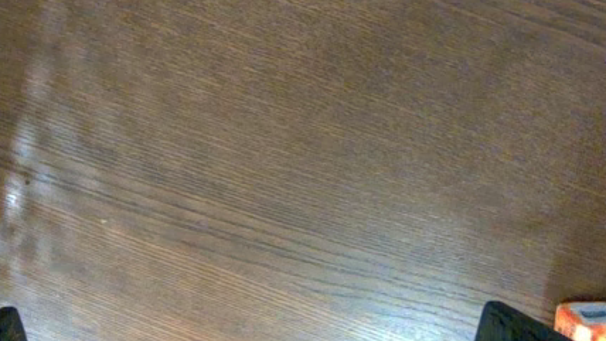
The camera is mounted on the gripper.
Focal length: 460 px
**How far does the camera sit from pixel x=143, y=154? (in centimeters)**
25

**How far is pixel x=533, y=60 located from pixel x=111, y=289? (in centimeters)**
27

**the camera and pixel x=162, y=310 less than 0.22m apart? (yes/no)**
no

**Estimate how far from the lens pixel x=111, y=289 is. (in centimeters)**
28

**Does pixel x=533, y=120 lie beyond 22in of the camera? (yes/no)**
no

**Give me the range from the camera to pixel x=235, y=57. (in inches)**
9

